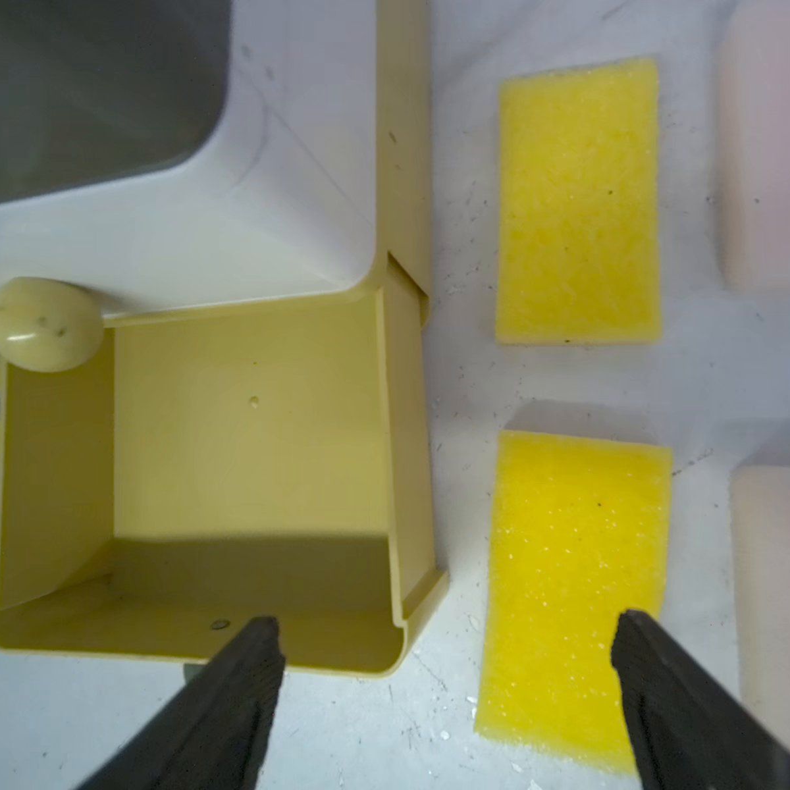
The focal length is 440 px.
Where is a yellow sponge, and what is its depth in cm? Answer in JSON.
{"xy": [580, 492], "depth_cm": 18.2}
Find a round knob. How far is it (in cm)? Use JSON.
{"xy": [45, 322], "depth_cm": 13.1}
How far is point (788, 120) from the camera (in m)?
0.175
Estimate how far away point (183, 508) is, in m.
0.243
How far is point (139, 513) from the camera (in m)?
0.249
